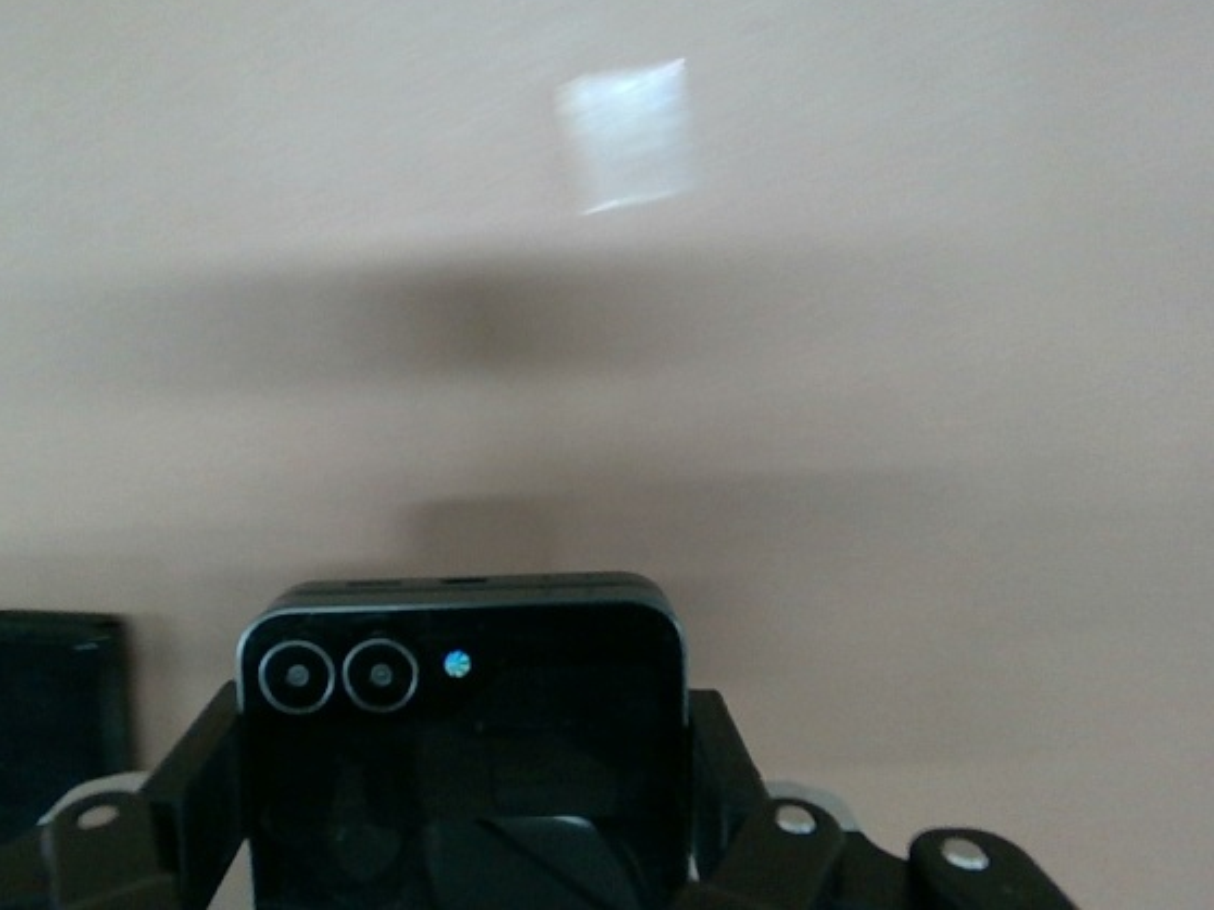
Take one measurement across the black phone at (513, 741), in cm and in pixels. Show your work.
Physical size ~ 7.0 cm
Endpoints: (244, 741), (687, 741)
Size in the image = 687 - 244 = 443 px
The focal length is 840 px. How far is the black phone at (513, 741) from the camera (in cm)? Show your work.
Depth = focal length * physical size / size in the image = 840 * 7.0 / 443 = 13.3 cm
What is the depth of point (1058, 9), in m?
0.189
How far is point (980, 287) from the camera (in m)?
0.203
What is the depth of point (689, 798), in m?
0.136
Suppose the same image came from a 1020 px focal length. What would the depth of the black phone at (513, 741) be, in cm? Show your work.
Depth = focal length * physical size / size in the image = 1020 * 7.0 / 443 = 16.1 cm
